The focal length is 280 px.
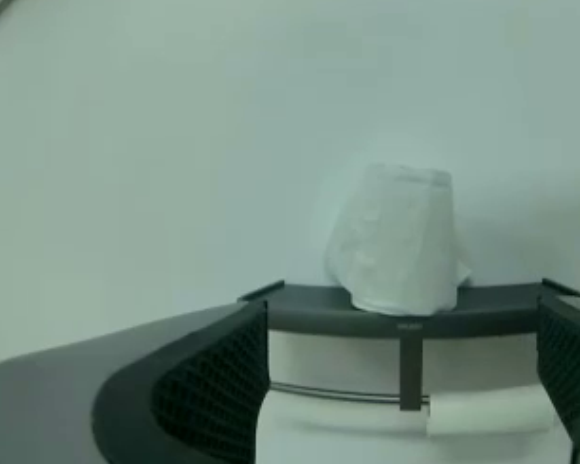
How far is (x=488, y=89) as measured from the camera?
253 millimetres

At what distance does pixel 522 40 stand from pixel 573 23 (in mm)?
101

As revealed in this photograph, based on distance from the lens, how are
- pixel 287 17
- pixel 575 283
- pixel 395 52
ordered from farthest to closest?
1. pixel 287 17
2. pixel 395 52
3. pixel 575 283

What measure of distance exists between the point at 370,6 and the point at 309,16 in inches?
3.78

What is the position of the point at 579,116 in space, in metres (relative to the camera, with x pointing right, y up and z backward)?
(0.331, 0.126, -0.200)

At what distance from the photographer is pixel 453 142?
0.890 feet

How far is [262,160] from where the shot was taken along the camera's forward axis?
37.7 centimetres

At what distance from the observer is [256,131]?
0.385 meters

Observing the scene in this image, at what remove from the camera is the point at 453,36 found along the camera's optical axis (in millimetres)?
272

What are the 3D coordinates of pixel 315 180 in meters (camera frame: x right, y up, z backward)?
(0.028, 0.060, -0.342)

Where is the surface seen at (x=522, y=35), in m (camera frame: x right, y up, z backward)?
(0.287, 0.257, -0.229)

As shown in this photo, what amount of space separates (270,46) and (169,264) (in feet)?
1.136

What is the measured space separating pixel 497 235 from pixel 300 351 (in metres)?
0.248

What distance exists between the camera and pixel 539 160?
0.226 metres

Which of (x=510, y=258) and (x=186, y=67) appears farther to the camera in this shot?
(x=186, y=67)

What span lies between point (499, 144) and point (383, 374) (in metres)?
0.282

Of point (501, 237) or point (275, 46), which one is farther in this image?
point (275, 46)

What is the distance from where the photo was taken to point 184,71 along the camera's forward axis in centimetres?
46.3

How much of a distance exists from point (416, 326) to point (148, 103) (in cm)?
53.6

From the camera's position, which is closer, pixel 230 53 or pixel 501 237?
pixel 501 237

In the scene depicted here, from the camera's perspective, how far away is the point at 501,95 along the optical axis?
24.5 centimetres

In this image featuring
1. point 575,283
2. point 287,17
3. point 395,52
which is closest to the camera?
point 575,283

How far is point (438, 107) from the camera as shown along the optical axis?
280mm
